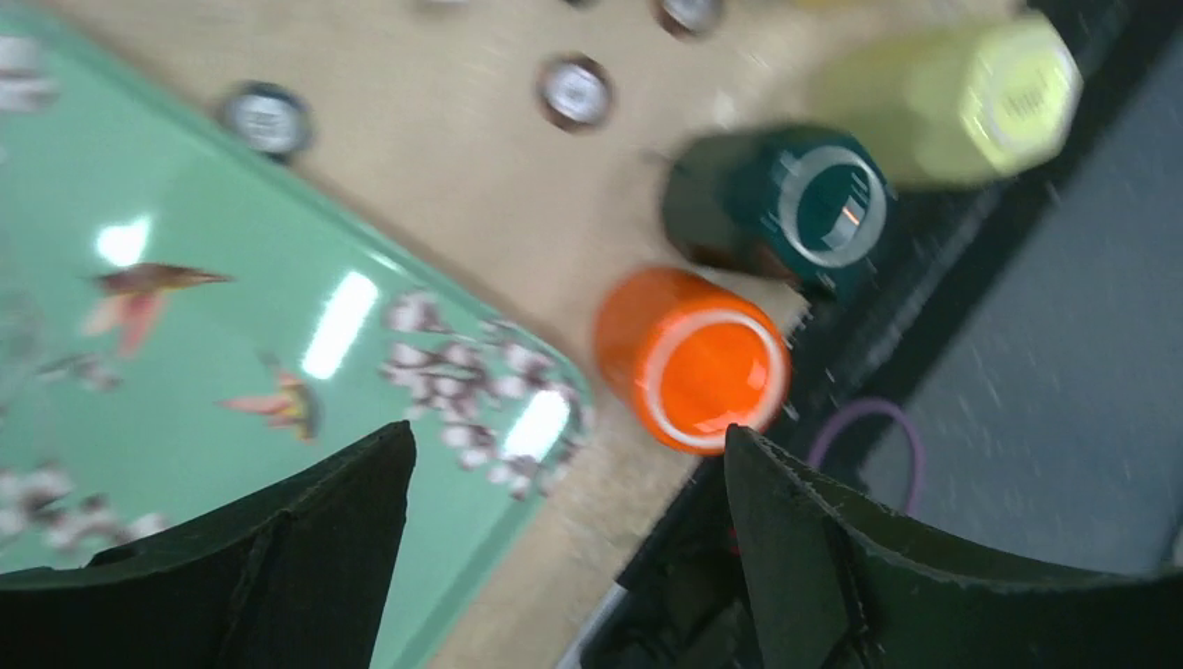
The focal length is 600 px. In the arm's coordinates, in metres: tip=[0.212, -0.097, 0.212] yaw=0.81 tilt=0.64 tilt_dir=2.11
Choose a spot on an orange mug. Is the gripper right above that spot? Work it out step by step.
Orange mug: pixel (692, 354)
Where the gripper would land: (514, 300)
Gap right in the image ≈ 0.078 m
Gap up in the image ≈ -0.014 m
Image right, in the arm's axes = (cos(yaw), sin(yaw)) = (cos(0.81), sin(0.81)) = (0.689, 0.724)
Image up, in the arm's axes = (-sin(yaw), cos(yaw)) = (-0.724, 0.689)
Move = gap right × image right + gap up × image up = 0.078 × (0.689, 0.724) + (-0.014) × (-0.724, 0.689) = (0.064, 0.047) m
Target = tip + move = (0.212, -0.097) + (0.064, 0.047) = (0.276, -0.050) m
Distance to move = √(0.064² + 0.047²) = 0.079 m
Lined up (within 0.02 m)? 0.079 ≥ 0.02, so no
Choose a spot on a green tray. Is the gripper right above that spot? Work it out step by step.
Green tray: pixel (228, 331)
Where the gripper would land: (514, 300)
Gap right in the image ≈ -0.150 m
Gap up in the image ≈ -0.010 m
Image right, in the arm's axes = (cos(yaw), sin(yaw)) = (cos(0.81), sin(0.81)) = (0.689, 0.724)
Image up, in the arm's axes = (-sin(yaw), cos(yaw)) = (-0.724, 0.689)
Move = gap right × image right + gap up × image up = -0.150 × (0.689, 0.724) + (-0.010) × (-0.724, 0.689) = (-0.096, -0.115) m
Target = tip + move = (0.212, -0.097) + (-0.096, -0.115) = (0.116, -0.212) m
Distance to move = √((-0.096)² + (-0.115)²) = 0.150 m
Lined up (within 0.02 m)? 0.150 ≥ 0.02, so no
